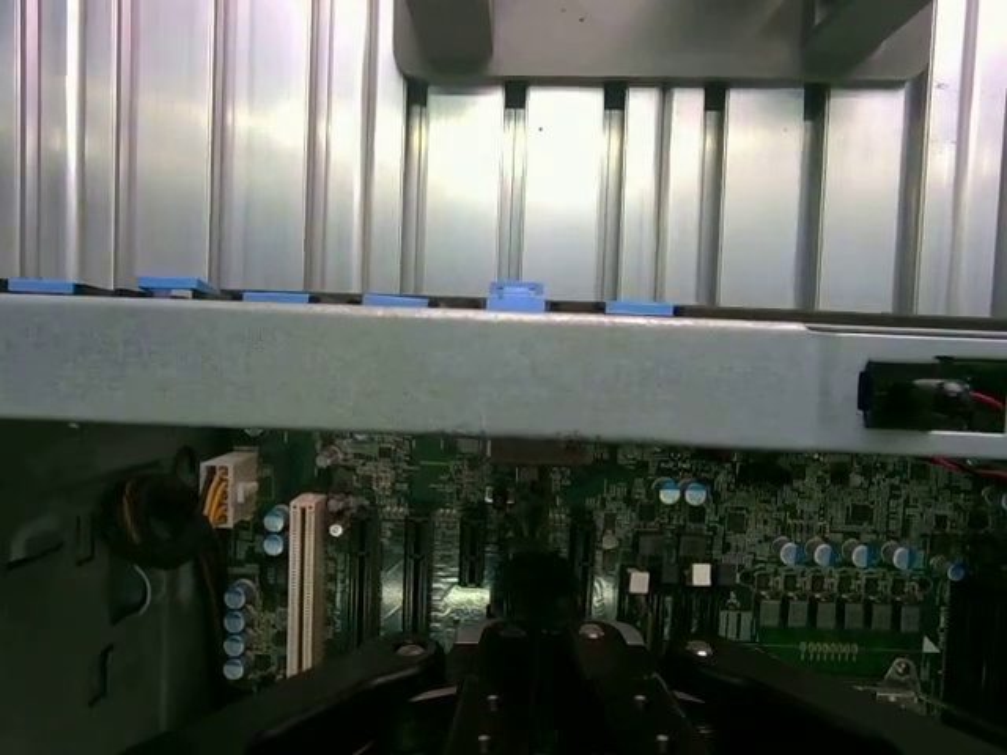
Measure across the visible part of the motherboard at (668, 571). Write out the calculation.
True size ≈ 27.1 cm
Endpoints: (229, 558), (958, 580)
Size in the image = √((958 − 229)² + (580 − 558)²) = 729 px
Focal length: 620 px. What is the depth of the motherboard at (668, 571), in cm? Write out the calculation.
Depth = focal length × true size ÷ size in the image = 620 × 27.1 ÷ 729 = 23.0 cm
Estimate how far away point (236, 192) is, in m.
0.25
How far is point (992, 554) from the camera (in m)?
0.23
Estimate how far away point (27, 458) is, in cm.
14.8
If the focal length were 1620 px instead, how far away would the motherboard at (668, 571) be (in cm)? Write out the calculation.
Depth = focal length × true size ÷ size in the image = 1620 × 27.1 ÷ 729 = 60.2 cm
